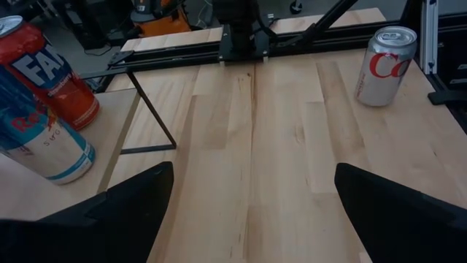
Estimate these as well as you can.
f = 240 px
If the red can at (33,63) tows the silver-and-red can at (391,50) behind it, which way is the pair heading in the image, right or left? Left.
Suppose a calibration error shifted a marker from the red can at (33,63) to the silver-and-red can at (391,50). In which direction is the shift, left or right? Right.
